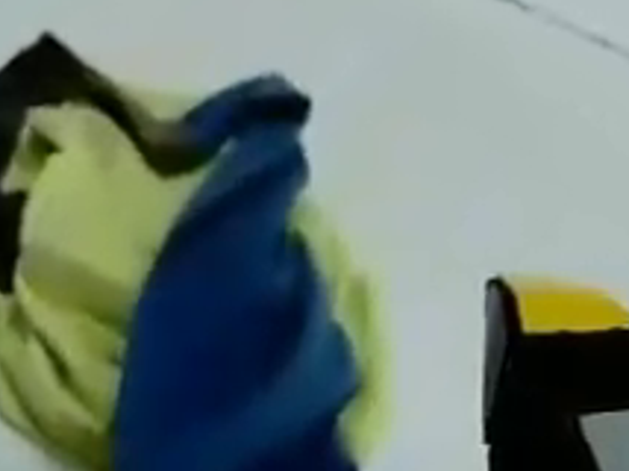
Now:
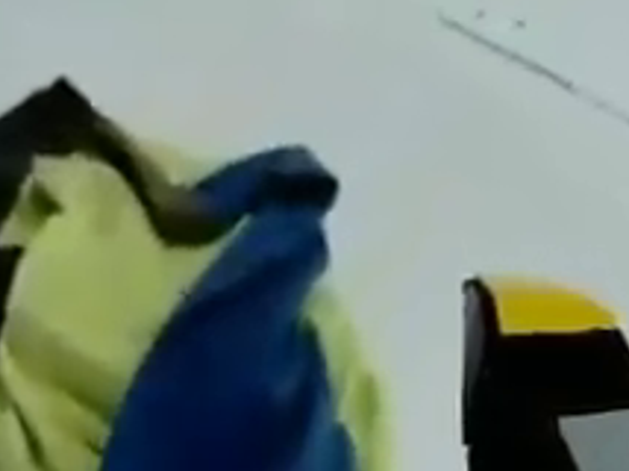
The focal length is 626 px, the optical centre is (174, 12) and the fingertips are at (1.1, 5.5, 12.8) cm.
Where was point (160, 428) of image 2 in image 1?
[169, 339]
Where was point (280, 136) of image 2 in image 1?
[254, 67]
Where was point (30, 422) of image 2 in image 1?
[55, 346]
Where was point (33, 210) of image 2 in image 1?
[33, 155]
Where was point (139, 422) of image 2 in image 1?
[150, 336]
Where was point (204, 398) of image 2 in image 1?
[206, 308]
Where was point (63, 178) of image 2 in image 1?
[58, 123]
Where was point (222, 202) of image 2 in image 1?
[206, 130]
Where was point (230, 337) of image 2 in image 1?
[224, 249]
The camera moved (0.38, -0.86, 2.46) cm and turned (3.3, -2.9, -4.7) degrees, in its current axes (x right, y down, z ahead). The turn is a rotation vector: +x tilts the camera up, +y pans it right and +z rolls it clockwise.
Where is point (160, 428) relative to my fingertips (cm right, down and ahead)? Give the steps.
Match in image 1: (169, 339)
Lens distortion: too large to triangulate
Depth ≈ 16.2 cm
Right of the camera ≈ -0.4 cm
Down from the camera ≈ 12.8 cm
Offset = (right, down, depth) - fingertips = (-0.4, 12.8, 16.2) - (1.1, 5.5, 12.8) = (-1.5, 7.3, 3.4) cm
Between the fingers? no
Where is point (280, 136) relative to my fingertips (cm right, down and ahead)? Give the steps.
Match in image 1: (254, 67)
Lens distortion: too large to triangulate
Depth ≈ 36.8 cm
Right of the camera ≈ 6.4 cm
Down from the camera ≈ 7.5 cm
Offset = (right, down, depth) - fingertips = (6.4, 7.5, 36.8) - (1.1, 5.5, 12.8) = (5.3, 2.0, 24.0) cm
Between the fingers? no
